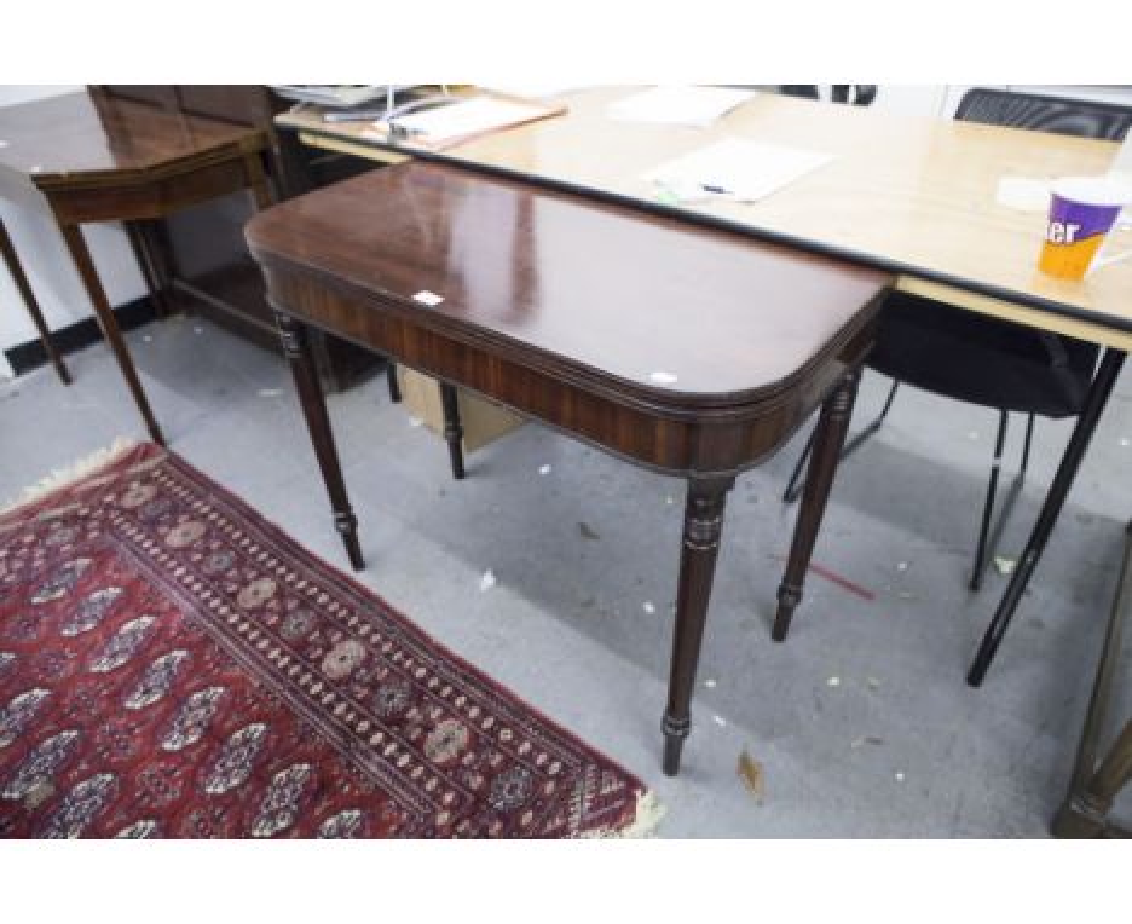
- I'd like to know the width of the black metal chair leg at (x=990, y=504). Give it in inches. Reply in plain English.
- The width across the black metal chair leg at (x=990, y=504) works out to 0.8 in.
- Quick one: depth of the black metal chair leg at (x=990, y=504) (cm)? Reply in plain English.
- Seen from the camera, the black metal chair leg at (x=990, y=504) lies at a depth of 194.9 cm.
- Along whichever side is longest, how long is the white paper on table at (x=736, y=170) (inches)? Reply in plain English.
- The span of the white paper on table at (x=736, y=170) along its longest direction is 12.7 in.
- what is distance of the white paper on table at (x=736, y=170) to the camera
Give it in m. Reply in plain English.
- Seen from the camera, the white paper on table at (x=736, y=170) lies at a depth of 1.704 m.
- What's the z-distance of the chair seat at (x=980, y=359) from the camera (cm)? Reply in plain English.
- The estimated depth of the chair seat at (x=980, y=359) from the camera is 178.5 cm.
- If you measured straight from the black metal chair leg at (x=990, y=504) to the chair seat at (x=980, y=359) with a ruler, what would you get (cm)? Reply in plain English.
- The actual distance between the black metal chair leg at (x=990, y=504) and the chair seat at (x=980, y=359) is close to 33.1 cm.
